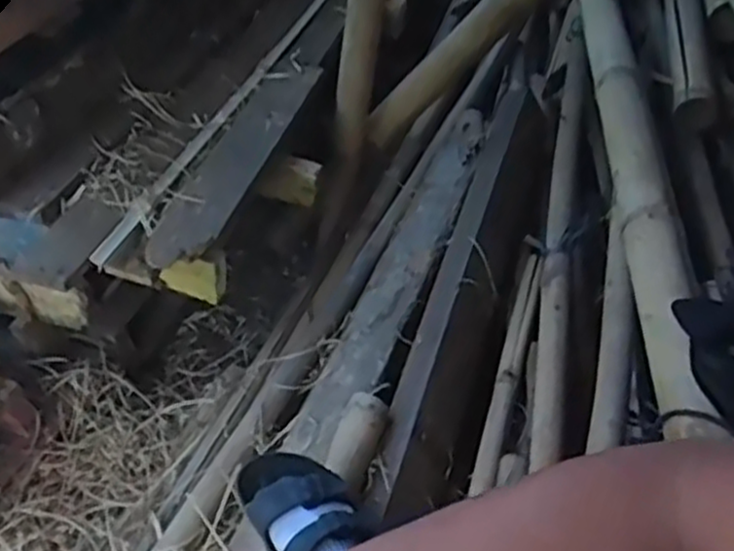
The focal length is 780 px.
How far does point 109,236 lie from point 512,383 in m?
0.571

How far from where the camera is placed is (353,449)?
0.928 m

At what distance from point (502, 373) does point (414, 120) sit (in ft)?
2.179

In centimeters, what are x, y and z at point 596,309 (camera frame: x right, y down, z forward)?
(33.5, 4.9, 113.4)

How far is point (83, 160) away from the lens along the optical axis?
43.81 inches

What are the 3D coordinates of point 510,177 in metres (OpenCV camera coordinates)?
(0.217, -0.148, 1.170)

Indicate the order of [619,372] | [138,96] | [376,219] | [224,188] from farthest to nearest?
[376,219]
[138,96]
[224,188]
[619,372]

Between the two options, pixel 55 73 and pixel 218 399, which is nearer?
pixel 55 73

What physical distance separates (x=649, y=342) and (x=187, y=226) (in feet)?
1.979

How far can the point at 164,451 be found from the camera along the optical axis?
119.2cm

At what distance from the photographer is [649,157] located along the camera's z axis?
1.146 m

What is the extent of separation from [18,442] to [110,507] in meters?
0.192

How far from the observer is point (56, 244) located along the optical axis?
1.005 meters

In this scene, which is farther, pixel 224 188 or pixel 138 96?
pixel 138 96

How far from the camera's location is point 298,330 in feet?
3.913

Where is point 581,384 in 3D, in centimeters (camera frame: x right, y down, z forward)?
(26.8, 13.5, 96.9)

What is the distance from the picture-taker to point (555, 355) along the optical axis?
0.998 metres

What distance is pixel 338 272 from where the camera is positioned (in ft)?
4.187

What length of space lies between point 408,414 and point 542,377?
18.4 centimetres

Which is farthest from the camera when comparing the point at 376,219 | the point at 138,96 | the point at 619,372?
the point at 376,219

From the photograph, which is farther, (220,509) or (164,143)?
(164,143)

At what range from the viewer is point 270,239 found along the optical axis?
5.331 ft

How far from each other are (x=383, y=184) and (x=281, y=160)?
10.65 inches
